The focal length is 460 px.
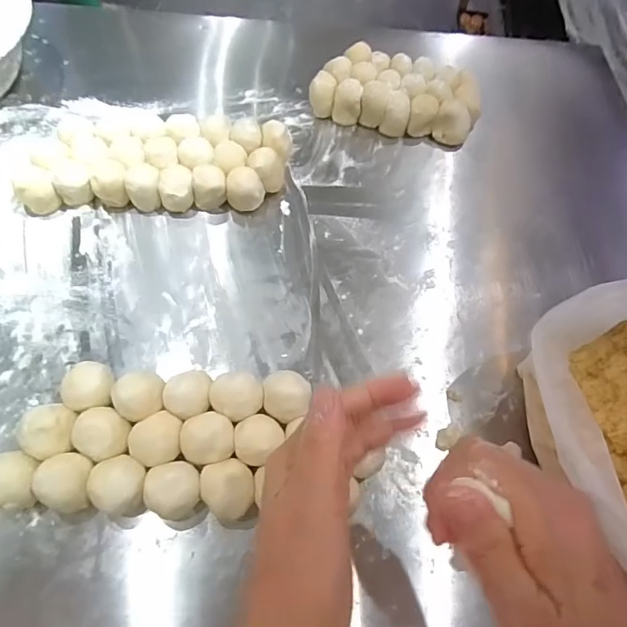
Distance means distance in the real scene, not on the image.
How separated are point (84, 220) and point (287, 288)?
0.793ft

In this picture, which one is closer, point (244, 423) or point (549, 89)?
point (244, 423)

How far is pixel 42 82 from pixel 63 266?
1.032 feet

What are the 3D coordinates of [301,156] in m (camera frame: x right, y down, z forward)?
(-0.015, -0.199, 0.580)

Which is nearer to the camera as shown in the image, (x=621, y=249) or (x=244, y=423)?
(x=244, y=423)

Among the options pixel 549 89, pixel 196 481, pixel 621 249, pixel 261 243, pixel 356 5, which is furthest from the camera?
pixel 356 5

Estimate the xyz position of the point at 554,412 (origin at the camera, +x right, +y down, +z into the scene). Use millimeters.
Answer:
(184, 75, 350)

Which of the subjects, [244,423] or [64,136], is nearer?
[244,423]

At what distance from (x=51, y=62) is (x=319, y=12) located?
2021 millimetres

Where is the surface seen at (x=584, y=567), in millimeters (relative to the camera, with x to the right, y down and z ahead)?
(111, 104, 187)

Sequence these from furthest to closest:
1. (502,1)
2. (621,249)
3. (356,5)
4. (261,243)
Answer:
(356,5) > (502,1) > (621,249) > (261,243)

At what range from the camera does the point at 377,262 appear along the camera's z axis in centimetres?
51.6

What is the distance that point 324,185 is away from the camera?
0.566m

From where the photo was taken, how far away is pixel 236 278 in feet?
1.614

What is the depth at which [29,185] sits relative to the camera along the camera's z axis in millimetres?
481

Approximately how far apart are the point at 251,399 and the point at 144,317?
15.2 centimetres

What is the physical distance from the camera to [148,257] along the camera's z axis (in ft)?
1.637

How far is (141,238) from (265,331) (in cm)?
17.9

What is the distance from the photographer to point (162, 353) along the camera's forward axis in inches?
17.49

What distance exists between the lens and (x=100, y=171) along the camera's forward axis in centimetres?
49.7

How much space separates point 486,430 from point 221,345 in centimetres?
26.8

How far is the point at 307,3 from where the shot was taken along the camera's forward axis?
223.4 cm

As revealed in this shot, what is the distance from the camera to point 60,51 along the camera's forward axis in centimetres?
64.9
